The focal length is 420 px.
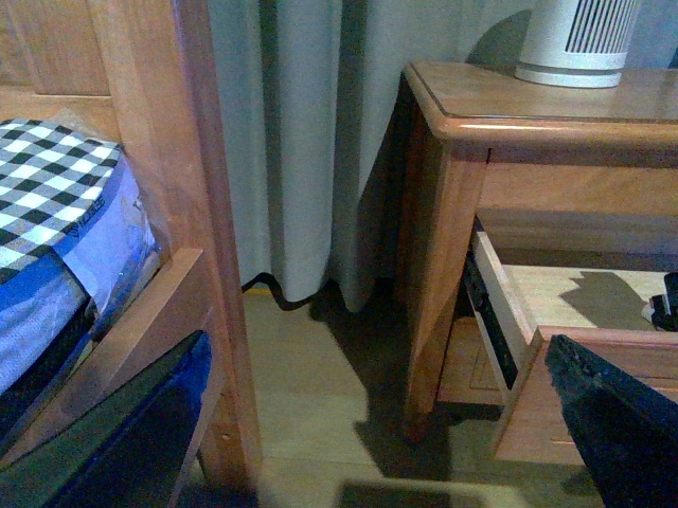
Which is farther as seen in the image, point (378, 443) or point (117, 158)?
point (378, 443)

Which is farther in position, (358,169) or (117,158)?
(358,169)

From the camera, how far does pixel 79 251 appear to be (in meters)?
0.238

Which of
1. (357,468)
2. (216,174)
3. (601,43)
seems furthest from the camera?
(357,468)

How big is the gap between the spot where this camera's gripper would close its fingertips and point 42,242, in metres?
0.206

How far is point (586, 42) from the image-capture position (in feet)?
1.612

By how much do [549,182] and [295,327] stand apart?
2.018 feet

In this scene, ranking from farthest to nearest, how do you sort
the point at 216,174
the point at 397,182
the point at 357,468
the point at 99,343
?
the point at 397,182, the point at 357,468, the point at 216,174, the point at 99,343

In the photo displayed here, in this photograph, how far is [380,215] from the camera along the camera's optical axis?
805mm

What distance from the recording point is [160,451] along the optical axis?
8.0 centimetres

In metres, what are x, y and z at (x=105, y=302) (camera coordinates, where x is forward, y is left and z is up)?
(0.257, 0.143, -0.026)

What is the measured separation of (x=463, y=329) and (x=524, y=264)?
0.371ft

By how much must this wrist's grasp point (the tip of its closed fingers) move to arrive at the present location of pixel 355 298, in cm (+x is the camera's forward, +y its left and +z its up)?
(80.6, -2.7, -6.2)

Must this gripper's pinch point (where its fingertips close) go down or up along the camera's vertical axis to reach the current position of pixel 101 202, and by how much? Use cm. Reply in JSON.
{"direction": "up", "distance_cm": 5.7}

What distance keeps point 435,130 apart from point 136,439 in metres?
0.370

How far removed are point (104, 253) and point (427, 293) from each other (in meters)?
0.340

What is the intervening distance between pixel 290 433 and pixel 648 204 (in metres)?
0.568

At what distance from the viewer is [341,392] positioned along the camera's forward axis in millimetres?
744

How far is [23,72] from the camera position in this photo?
1.006ft

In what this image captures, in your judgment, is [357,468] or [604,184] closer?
[604,184]

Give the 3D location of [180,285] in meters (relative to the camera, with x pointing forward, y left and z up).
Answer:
(0.323, 0.121, -0.019)

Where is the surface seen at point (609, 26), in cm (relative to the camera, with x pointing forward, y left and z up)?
(48.0, -31.0, 26.7)

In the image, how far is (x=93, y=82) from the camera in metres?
0.303

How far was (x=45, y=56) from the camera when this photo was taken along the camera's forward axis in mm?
297

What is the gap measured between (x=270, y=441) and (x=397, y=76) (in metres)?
0.607

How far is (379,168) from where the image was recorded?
2.449 feet

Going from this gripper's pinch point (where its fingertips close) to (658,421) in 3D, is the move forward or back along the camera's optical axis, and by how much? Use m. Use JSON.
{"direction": "back", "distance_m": 0.030}
